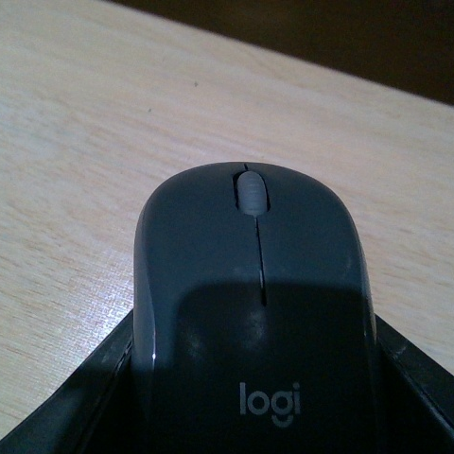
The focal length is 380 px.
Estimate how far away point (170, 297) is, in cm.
7.7
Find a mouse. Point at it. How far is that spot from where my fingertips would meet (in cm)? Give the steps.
Where the fingertips would meet: pixel (244, 316), depth ≈ 10.0 cm
Mouse: pixel (253, 358), depth ≈ 7.2 cm
Forward = object depth - fingertip depth = 7.2 - 10.0 = -2.8 cm
Right of the fingertips ≈ 0.0 cm
Down from the fingertips ≈ 0.2 cm
Distance = √(forward² + right² + down²) = √((-2.8)² + 0.0² + 0.2²) = 2.8 cm
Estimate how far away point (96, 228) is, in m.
0.119
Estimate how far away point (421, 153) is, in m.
0.137
